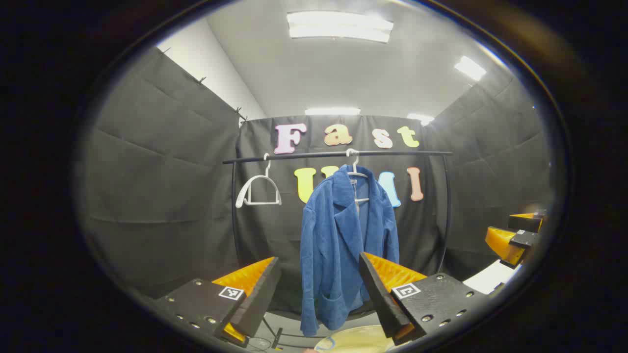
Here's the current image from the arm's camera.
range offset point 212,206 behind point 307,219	10.6 in
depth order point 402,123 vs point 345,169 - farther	Point 402,123
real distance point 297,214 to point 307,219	14.8 in
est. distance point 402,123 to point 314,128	16.4 in
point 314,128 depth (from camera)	23.7 in
